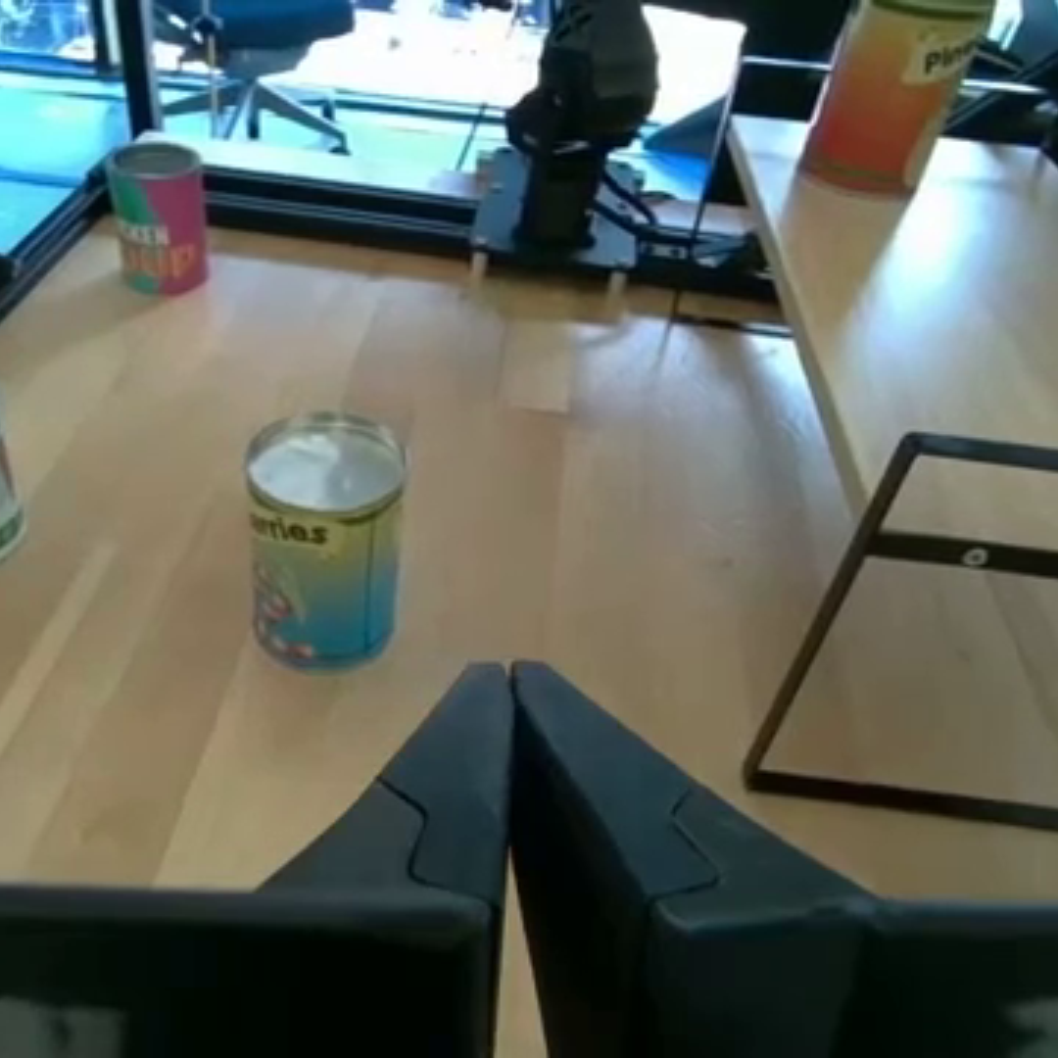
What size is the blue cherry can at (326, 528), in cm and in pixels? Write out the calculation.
Real size ≈ 11.6 cm
Edges: (326, 412), (326, 668)
Size in pixels = 668 - 412 = 256 px
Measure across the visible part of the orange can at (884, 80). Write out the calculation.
Real size ≈ 6.6 cm
Edges: (834, 59), (948, 108)
Size in pixels = √((948 - 834)² + (108 - 59)²) = 124 px
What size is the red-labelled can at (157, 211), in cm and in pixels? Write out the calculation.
Real size ≈ 10.4 cm
Edges: (152, 141), (164, 293)
Size in pixels = √((164 - 152)² + (293 - 141)²) = 152 px
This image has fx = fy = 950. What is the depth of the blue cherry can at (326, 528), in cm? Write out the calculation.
Depth = focal length × real size / size in pixels = 950 × 11.6 / 256 = 43.0 cm
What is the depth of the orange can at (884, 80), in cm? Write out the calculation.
Depth = focal length × real size / size in pixels = 950 × 6.6 / 124 = 50.6 cm
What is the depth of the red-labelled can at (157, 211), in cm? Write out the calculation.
Depth = focal length × real size / size in pixels = 950 × 10.4 / 152 = 65.0 cm
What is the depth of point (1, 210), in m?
2.782
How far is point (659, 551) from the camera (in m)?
0.517
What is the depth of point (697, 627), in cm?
47.7
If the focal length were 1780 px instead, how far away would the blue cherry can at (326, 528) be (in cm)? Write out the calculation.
Depth = focal length × real size / size in pixels = 1780 × 11.6 / 256 = 80.7 cm
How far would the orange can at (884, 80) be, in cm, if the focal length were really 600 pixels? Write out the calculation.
Depth = focal length × real size / size in pixels = 600 × 6.6 / 124 = 31.9 cm
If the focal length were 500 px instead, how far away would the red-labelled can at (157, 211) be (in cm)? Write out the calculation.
Depth = focal length × real size / size in pixels = 500 × 10.4 / 152 = 34.2 cm
